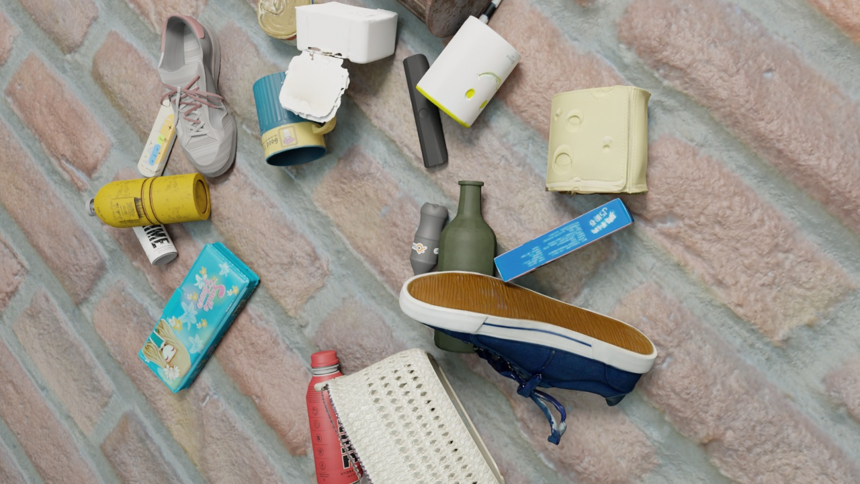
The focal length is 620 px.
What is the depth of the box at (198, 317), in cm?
92.4
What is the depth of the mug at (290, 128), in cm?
82.7
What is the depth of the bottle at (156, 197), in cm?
89.6
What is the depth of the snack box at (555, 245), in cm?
70.8
